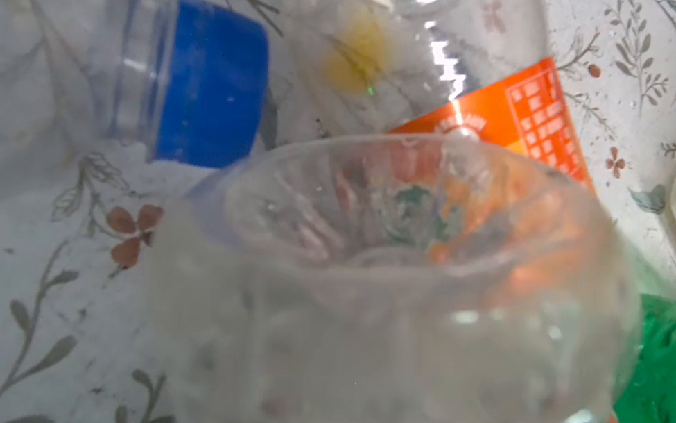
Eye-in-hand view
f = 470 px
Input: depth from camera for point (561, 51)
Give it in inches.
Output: Approx. 7.3 inches.
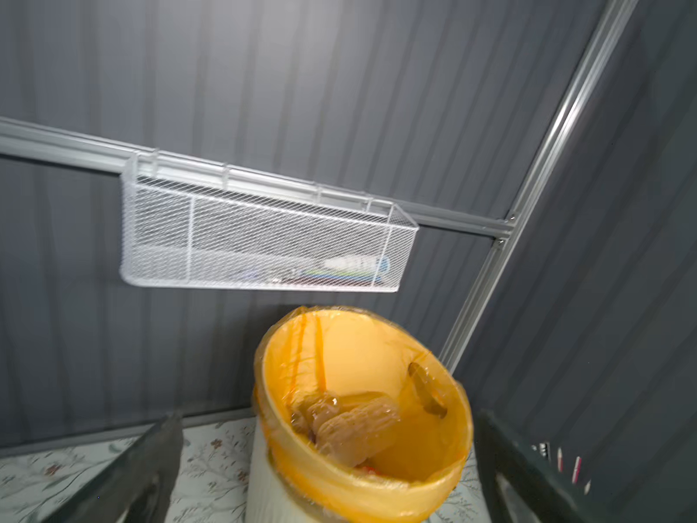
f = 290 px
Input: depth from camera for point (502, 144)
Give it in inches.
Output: Approx. 24.9 inches.
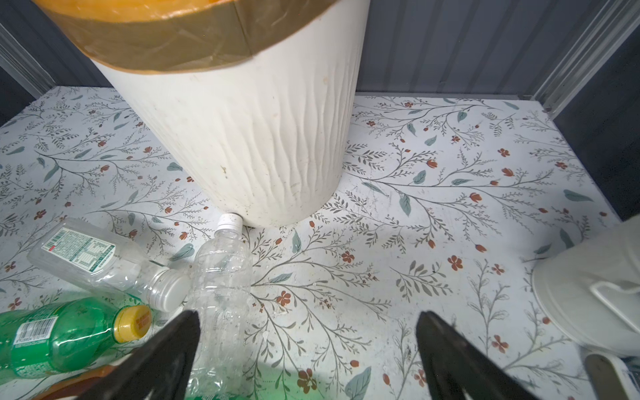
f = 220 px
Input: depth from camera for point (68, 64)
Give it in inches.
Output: Approx. 22.0 inches.
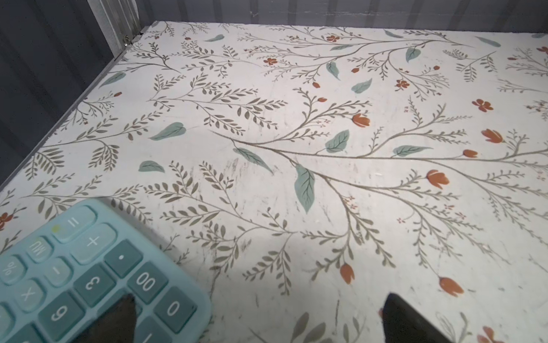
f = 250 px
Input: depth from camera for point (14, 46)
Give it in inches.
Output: Approx. 9.5 inches.
